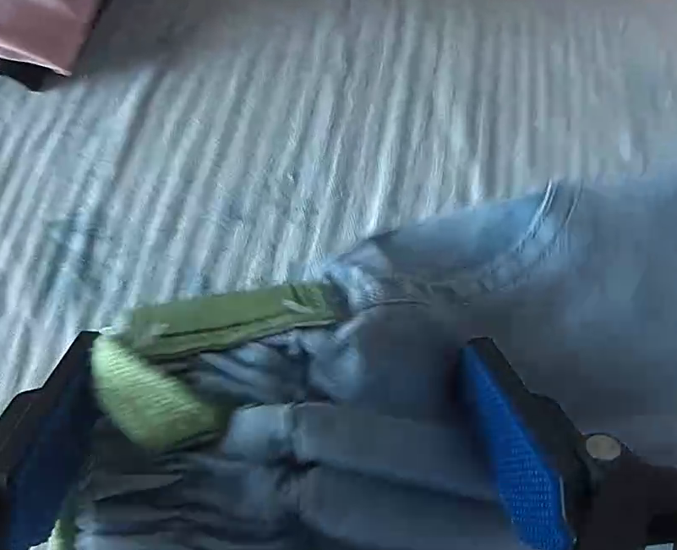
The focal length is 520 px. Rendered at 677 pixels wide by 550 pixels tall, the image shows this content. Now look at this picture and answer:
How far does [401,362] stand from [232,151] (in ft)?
0.32

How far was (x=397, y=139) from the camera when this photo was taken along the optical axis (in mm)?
185

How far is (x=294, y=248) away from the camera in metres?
0.17

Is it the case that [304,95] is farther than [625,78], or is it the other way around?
[625,78]

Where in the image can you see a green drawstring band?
(196, 332)

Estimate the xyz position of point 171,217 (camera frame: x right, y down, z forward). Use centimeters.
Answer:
(-5.6, -1.8, 16.7)

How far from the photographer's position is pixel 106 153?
16.9cm

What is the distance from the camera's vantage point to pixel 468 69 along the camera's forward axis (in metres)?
0.20

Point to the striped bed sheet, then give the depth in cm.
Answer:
[27,181], 16.3 cm

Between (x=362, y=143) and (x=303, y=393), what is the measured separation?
0.10 m

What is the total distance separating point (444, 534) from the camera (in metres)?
0.12

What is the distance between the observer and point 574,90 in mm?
204

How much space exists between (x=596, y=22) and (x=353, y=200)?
16.6 cm

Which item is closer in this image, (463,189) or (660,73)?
(463,189)

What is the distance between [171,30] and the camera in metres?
0.18

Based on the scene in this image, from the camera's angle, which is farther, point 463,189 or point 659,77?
point 659,77

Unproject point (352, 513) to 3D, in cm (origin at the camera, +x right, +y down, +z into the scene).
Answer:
(0.4, 5.6, 11.4)

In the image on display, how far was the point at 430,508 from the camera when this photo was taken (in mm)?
118

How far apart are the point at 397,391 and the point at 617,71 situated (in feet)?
0.64
